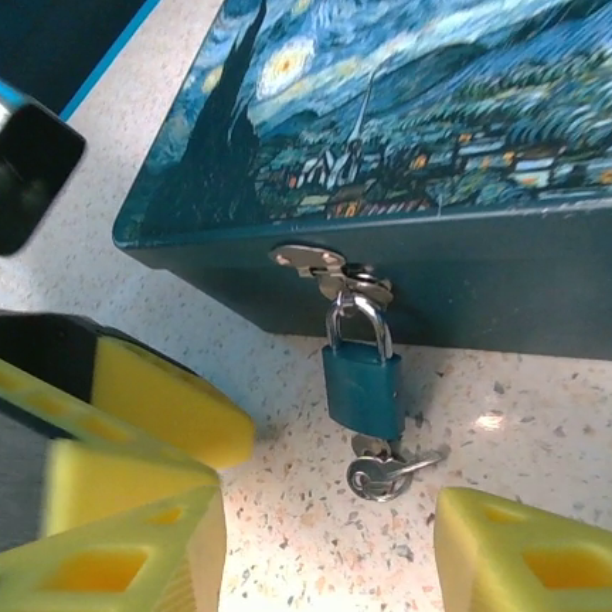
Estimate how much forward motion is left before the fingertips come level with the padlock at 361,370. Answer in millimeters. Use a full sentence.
The forward offset of the padlock at 361,370 from the gripper's fingertips along the gripper's axis is 64 mm.
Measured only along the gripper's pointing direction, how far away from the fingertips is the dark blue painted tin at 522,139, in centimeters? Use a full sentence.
For the fingertips to be even with the dark blue painted tin at 522,139, the arm must advance 3.6 cm.
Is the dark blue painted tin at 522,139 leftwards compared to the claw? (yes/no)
no
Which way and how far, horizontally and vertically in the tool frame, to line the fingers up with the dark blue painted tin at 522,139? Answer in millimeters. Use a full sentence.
Aligning the claw with the dark blue painted tin at 522,139 in gripper coordinates takes 35 mm right and 55 mm up.
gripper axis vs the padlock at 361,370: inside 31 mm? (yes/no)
yes
